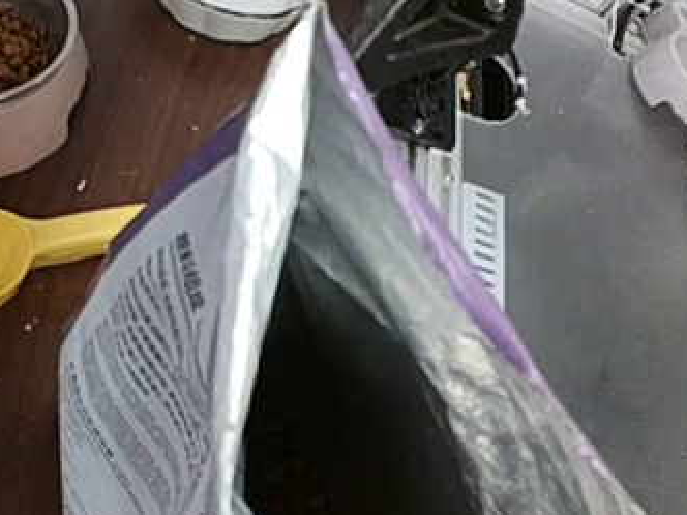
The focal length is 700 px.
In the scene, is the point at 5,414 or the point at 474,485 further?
the point at 5,414

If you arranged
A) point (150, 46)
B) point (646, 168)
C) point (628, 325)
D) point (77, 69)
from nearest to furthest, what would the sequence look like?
point (77, 69)
point (150, 46)
point (628, 325)
point (646, 168)

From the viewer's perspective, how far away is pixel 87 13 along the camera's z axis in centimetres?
49.8

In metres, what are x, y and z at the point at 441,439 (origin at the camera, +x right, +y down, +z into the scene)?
(0.017, 0.031, 0.118)

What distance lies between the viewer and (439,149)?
556 millimetres

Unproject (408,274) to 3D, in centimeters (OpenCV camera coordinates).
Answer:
(1.1, 0.3, 11.5)

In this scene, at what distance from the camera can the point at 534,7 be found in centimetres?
71.0

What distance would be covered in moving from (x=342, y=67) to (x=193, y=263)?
6.6 centimetres

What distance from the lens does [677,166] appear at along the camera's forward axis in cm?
68.3

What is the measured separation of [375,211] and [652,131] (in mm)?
674

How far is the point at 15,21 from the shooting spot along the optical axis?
43.1cm

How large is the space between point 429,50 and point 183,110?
0.34 meters

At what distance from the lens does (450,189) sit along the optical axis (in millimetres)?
542

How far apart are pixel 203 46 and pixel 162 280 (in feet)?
1.30

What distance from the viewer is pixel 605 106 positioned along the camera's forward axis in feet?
2.22

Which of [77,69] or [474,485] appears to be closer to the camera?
[474,485]

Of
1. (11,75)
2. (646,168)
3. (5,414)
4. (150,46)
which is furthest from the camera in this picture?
(646,168)

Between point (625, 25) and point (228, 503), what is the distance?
2.670 ft

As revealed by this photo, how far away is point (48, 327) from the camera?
385 mm

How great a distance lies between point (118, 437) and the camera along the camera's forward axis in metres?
0.20

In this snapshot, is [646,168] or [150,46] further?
[646,168]

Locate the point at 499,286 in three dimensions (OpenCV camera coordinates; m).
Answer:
(0.118, 0.021, 0.520)

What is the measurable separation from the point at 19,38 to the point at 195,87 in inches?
5.35
